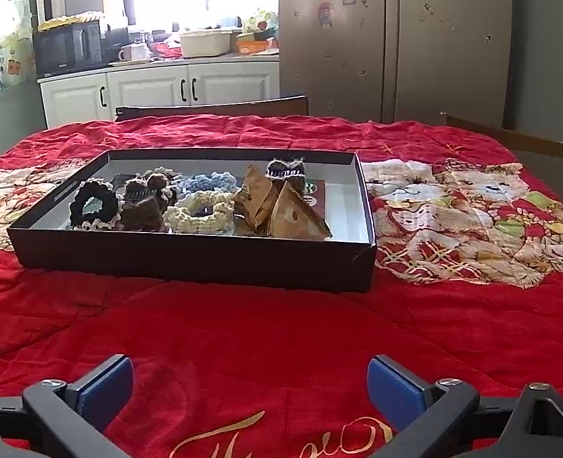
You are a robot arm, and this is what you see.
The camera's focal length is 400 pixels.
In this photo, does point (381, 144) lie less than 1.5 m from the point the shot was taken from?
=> Yes.
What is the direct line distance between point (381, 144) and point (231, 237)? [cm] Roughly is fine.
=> Around 40 cm.
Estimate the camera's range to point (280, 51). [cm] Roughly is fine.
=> Around 144 cm.
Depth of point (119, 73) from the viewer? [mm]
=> Around 1861 mm.
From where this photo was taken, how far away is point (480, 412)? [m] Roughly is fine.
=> Around 0.08 m.
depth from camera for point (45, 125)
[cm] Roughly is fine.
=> Around 212 cm.
